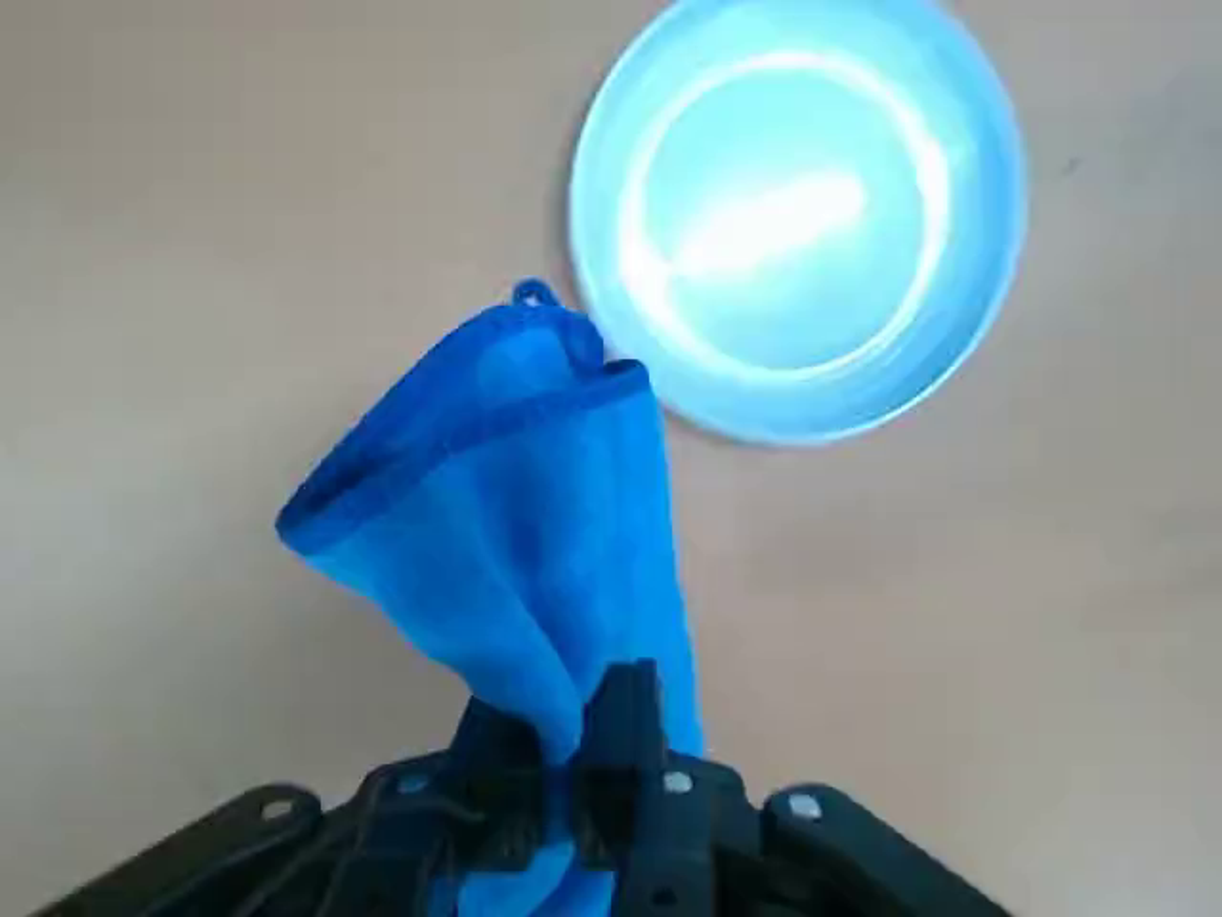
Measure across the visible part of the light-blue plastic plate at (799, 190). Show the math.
True size ≈ 19.9 cm
Edge pixels: (569, 221), (1024, 221)
Size in the image = 1024 - 569 = 455 px
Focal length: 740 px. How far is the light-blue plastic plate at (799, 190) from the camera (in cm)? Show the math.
Distance from the camera = focal length * true size / size in the image = 740 * 19.9 / 455 = 32.4 cm
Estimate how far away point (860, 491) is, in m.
0.36
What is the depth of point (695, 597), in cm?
36.2
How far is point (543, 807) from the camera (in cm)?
11.5
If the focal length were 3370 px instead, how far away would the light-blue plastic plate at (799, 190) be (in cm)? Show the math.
Distance from the camera = focal length * true size / size in the image = 3370 * 19.9 / 455 = 147.4 cm
